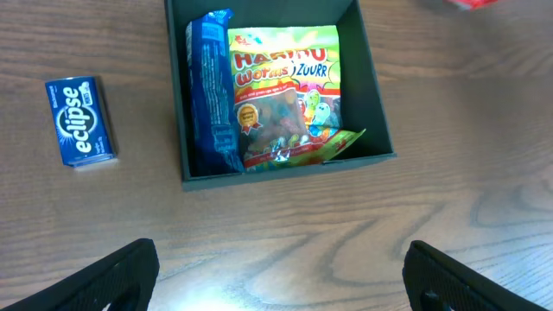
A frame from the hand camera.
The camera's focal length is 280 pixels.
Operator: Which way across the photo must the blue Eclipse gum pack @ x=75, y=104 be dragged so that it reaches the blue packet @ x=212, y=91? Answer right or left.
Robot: right
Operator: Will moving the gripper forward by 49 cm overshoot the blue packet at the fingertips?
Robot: yes
